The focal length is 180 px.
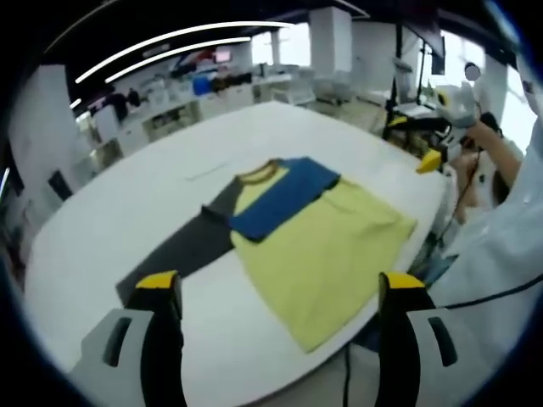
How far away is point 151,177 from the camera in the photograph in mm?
564

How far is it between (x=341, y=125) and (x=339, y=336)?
825mm

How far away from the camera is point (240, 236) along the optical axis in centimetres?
35.8

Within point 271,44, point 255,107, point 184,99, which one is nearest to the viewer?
point 255,107

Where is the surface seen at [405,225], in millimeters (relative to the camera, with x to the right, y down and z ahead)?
(290, 63, 335)

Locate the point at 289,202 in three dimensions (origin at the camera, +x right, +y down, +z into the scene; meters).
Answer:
(0.027, 0.009, 0.423)

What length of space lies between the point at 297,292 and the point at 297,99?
2367mm

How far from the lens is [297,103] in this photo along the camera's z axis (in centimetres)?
215.2

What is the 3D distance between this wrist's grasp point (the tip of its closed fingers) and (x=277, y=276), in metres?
0.19

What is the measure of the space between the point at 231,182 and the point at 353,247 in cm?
35.6

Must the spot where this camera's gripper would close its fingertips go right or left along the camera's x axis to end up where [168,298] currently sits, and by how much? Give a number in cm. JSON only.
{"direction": "left", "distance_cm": 5.3}

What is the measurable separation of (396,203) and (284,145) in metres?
0.43

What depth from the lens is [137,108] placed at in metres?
3.51

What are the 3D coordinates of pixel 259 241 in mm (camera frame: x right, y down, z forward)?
(-38, 85, 350)

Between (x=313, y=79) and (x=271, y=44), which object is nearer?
(x=313, y=79)

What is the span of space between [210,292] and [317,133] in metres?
0.68

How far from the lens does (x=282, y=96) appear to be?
2040 millimetres

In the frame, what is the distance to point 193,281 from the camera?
288 millimetres

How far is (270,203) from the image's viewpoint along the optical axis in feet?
1.39

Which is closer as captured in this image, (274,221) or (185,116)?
(274,221)

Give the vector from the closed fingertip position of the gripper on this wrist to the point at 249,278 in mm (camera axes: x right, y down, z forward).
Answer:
(-48, 91, 169)

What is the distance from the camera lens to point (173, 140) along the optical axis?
811 mm

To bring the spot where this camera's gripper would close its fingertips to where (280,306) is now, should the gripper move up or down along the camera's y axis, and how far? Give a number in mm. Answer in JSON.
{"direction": "down", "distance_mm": 124}

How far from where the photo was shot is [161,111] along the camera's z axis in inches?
67.84

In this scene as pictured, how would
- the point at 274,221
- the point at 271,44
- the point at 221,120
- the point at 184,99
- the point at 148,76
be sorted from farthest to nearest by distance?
the point at 271,44 → the point at 148,76 → the point at 184,99 → the point at 221,120 → the point at 274,221

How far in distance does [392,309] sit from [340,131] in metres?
0.77

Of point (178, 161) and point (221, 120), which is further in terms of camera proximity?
point (221, 120)
